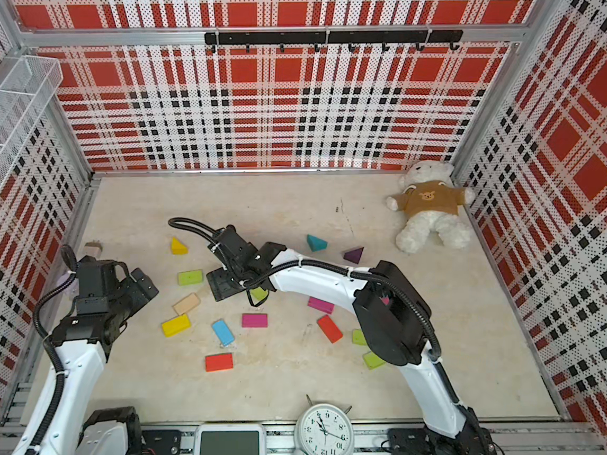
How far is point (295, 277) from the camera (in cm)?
63.1
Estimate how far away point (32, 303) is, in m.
0.993
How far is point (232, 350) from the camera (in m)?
0.881
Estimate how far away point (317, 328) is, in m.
0.913
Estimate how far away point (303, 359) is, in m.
0.867
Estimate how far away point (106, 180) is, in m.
1.236
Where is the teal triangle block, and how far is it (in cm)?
(317, 244), 104.7 cm
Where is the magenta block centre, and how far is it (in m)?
(248, 320), 0.919 m
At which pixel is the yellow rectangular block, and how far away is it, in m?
(176, 324), 0.914 m
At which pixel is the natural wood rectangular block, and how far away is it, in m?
(187, 304), 0.947 m
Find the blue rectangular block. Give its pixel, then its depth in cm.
(224, 334), 90.3 cm
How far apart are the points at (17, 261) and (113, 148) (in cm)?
44.6
